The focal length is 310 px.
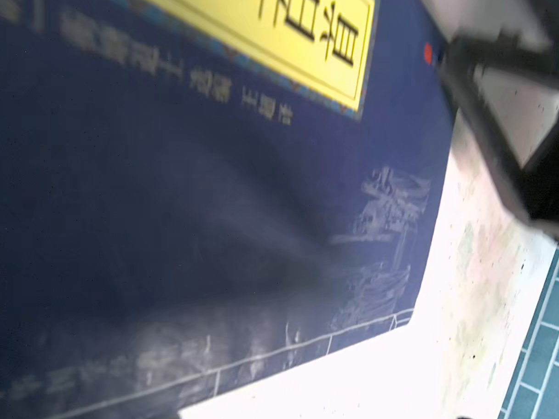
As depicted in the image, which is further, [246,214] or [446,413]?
[446,413]

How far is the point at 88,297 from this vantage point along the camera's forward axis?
6.8cm

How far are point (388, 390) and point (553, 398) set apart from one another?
593 millimetres

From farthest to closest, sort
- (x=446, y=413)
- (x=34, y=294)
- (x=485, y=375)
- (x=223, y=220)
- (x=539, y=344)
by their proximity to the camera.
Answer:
(x=539, y=344) → (x=485, y=375) → (x=446, y=413) → (x=223, y=220) → (x=34, y=294)

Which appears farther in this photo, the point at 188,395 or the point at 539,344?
the point at 539,344

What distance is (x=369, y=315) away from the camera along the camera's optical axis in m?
0.143

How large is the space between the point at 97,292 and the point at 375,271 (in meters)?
0.108

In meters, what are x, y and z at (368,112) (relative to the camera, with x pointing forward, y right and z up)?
(0.113, 0.033, 0.032)

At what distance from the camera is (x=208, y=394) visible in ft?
0.301

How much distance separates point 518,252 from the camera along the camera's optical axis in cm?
33.0

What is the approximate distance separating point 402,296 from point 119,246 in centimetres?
14.4

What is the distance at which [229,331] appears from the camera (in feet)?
0.300

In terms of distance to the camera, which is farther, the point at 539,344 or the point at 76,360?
the point at 539,344

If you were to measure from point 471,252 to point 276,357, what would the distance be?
198mm

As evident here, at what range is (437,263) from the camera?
0.618ft

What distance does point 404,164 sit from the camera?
0.134 m

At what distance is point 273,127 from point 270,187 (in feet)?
0.050

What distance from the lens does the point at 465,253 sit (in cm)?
21.9

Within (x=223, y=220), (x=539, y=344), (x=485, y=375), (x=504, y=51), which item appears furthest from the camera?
(x=539, y=344)

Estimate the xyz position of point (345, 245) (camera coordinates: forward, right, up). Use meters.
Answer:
(0.118, 0.026, -0.014)

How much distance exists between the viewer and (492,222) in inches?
9.63

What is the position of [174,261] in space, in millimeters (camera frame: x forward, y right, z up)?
(78, -25, -12)

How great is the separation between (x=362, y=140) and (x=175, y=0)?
0.068 meters
